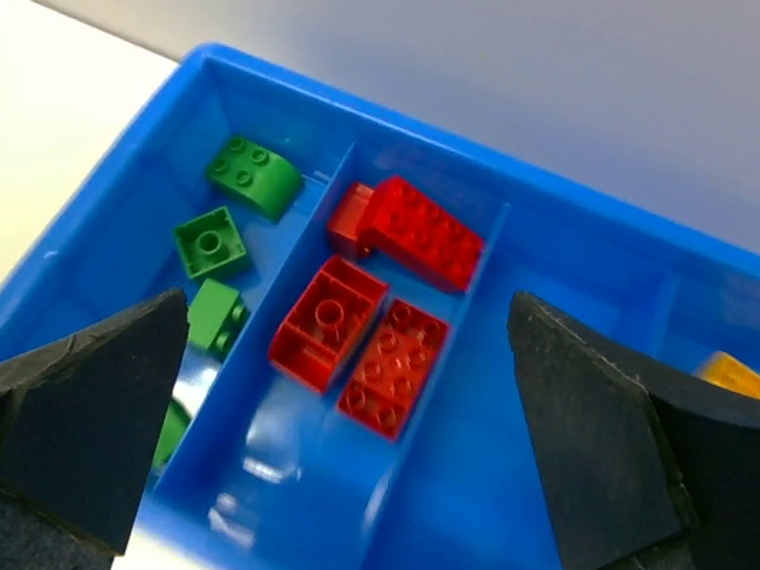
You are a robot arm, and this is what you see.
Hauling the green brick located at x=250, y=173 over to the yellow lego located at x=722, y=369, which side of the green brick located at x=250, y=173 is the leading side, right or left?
right

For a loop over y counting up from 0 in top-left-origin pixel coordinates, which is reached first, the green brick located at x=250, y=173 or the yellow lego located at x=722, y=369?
the green brick

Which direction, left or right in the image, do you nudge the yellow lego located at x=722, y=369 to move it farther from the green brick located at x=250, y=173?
right

